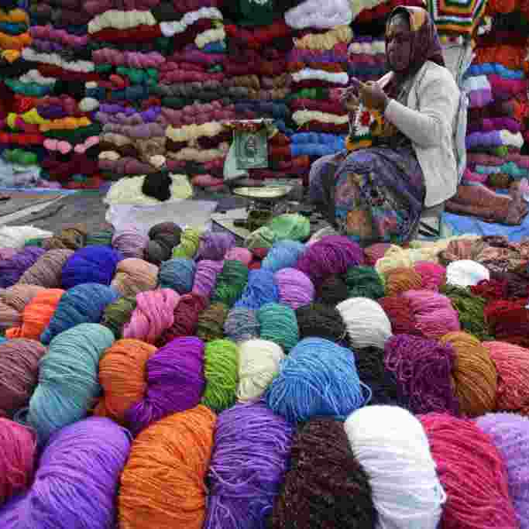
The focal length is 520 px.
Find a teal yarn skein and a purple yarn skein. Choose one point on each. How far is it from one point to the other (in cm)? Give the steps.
Teal yarn skein: at (69, 379), depth ≈ 80.0 cm
Purple yarn skein: at (170, 383), depth ≈ 82.3 cm
Gap in the image plane ≈ 15.1 cm
Depth gap = 82.3 − 80.0 = 2.3 cm
Distance = √(gap in the image plane² + depth gap²) = √(15.1² + 2.3²) = 15.3 cm
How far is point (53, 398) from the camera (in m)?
0.793
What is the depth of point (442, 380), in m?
0.843
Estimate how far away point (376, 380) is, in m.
0.859
